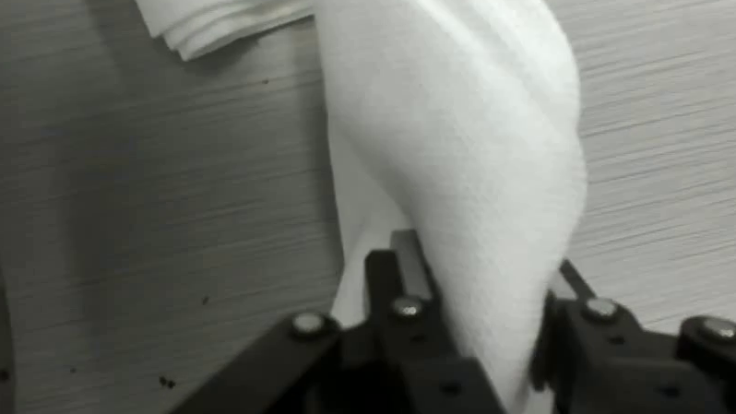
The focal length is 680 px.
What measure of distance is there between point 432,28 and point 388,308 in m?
0.06

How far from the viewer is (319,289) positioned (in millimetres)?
263

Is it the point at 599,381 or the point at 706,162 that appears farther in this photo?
the point at 706,162

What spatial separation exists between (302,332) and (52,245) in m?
0.17

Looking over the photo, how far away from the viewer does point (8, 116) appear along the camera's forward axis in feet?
0.80

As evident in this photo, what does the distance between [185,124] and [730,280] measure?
22.6 cm

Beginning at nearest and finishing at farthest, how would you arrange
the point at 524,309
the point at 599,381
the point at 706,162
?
1. the point at 599,381
2. the point at 524,309
3. the point at 706,162

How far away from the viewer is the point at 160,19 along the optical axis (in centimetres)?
22.5

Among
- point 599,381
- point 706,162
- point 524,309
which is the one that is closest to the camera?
point 599,381

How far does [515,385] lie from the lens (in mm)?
139

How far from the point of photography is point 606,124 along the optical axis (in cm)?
26.9

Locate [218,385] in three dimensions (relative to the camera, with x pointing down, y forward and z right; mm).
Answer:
(28, 104, -23)

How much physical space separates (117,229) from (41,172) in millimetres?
35

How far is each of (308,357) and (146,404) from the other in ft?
0.58

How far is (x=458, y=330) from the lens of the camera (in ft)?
0.46

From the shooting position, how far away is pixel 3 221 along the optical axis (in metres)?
0.25

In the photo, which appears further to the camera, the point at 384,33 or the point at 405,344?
the point at 384,33

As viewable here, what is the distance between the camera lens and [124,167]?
0.818ft

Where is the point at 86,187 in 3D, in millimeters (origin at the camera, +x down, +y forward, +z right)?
(-7, 248, -106)

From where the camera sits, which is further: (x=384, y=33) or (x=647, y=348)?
(x=384, y=33)

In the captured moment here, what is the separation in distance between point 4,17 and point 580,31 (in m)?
0.21

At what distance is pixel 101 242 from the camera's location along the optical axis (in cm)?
25.1

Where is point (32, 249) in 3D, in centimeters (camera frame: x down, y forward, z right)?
(1.6, 24.8, -12.6)
